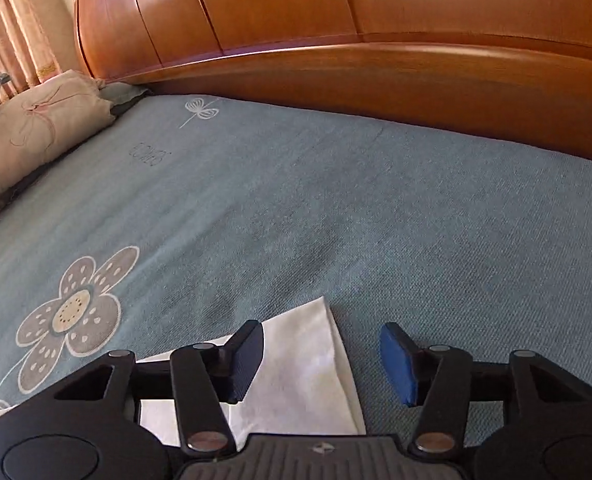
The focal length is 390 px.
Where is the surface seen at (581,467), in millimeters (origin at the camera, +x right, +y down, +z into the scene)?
(44, 36, 40)

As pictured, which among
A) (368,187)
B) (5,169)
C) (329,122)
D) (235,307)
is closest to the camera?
(235,307)

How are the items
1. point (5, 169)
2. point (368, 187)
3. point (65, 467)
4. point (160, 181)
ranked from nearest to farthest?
point (65, 467)
point (368, 187)
point (160, 181)
point (5, 169)

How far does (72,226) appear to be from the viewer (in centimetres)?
40.3

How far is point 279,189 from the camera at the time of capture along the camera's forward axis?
282mm

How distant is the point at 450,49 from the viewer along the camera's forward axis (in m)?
0.215

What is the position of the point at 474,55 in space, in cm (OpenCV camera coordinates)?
(11.0, -11.7, 20.4)

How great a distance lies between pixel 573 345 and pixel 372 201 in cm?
14.5

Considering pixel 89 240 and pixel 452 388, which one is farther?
pixel 89 240

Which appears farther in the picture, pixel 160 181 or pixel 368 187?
pixel 160 181

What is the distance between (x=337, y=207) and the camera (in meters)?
0.242

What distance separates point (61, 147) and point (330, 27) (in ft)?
2.125

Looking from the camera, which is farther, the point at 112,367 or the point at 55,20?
the point at 55,20

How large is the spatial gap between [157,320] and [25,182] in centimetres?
70.0

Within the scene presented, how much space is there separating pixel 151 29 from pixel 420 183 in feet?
2.071

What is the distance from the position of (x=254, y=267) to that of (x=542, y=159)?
193 mm

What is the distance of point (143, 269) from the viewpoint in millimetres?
274

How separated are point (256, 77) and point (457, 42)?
265 millimetres

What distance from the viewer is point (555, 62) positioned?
0.164 meters

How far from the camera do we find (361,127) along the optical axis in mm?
313

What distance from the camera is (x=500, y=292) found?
0.154 m

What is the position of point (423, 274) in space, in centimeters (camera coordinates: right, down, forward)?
(6.1, 1.7, 17.9)

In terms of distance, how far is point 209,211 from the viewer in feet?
0.966
